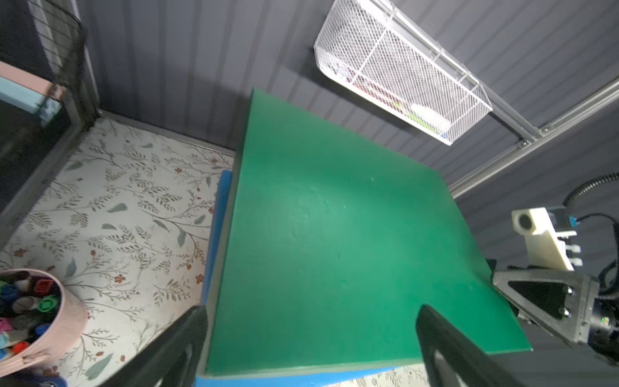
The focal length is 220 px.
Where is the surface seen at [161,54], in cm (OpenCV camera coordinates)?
(-31.1, -27.4, 45.7)

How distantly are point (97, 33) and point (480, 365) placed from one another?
2.212 feet

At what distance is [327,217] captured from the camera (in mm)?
195

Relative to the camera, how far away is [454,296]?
219 millimetres

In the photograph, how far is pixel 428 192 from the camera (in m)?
0.314

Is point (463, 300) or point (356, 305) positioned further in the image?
point (463, 300)

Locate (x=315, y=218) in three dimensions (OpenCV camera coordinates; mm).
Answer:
(6, 20, 189)

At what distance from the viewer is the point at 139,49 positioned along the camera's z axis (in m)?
0.446

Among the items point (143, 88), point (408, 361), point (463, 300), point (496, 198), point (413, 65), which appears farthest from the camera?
point (496, 198)

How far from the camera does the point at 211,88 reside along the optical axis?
0.522 meters

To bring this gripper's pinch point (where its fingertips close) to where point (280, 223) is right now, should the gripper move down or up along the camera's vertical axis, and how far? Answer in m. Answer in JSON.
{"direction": "up", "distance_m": 0.028}

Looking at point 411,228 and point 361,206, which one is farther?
point 411,228

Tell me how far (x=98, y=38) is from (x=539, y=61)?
0.963 metres

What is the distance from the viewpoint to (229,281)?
132mm

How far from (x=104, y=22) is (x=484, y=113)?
784 millimetres

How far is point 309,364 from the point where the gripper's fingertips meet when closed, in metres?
0.054

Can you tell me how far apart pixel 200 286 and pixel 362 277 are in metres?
0.379

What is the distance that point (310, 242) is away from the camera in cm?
17.3

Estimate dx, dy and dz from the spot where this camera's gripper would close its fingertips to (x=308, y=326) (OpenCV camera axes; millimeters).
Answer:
(-1, 29, 43)

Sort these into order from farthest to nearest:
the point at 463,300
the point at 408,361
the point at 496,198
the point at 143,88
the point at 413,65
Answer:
the point at 496,198 > the point at 143,88 > the point at 413,65 > the point at 463,300 > the point at 408,361

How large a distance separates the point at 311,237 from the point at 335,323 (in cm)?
5.9

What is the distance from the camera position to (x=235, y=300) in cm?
12.8

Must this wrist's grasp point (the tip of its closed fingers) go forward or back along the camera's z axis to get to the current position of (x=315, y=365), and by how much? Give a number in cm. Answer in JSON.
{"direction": "forward", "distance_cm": 3.4}

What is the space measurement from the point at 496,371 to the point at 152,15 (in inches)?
23.91

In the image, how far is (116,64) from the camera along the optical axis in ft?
1.524

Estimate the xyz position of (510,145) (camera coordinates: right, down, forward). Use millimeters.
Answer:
(692, -154, 742)

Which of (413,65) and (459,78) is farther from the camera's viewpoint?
(459,78)
